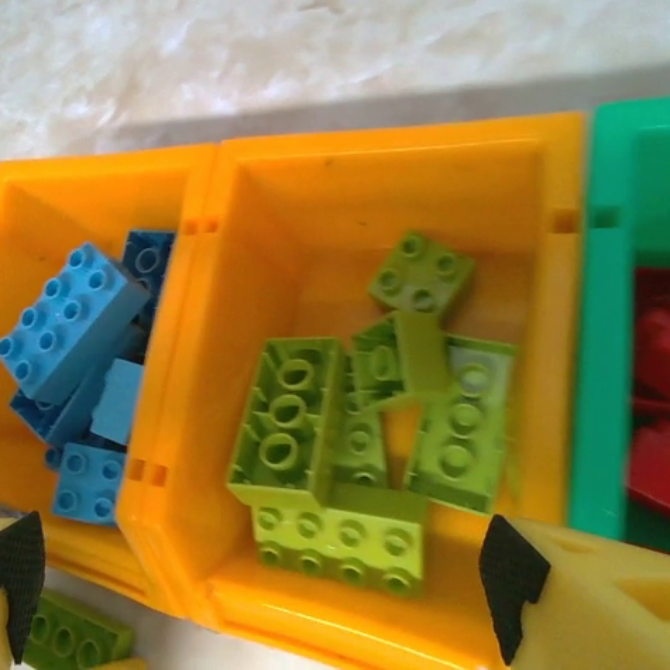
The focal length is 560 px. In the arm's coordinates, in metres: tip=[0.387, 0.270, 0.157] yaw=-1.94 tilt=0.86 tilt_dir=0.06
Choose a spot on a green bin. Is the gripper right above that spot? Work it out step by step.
Green bin: at (603, 346)
Spot straight below the gripper: (398, 529)
Error right in the picture ≈ 0.064 m
Error up in the picture ≈ 0.044 m
Picture right, in the arm's axes = (cos(yaw), sin(yaw)) = (cos(-1.94), sin(-1.94)) = (-0.361, -0.933)
Picture up, in the arm's axes = (-sin(yaw), cos(yaw)) = (0.933, -0.361)
Move = error right * picture right + error up * picture up = 0.064 * (-0.361, -0.933) + 0.044 * (0.933, -0.361) = (0.018, -0.076) m
Target = tip + move = (0.387, 0.270) + (0.018, -0.076) = (0.405, 0.194) m
Distance to move = sqrt(0.018^2 + (-0.076)^2) = 0.078 m
Lined up (within 0.02 m)? 0.078 >= 0.02, so no
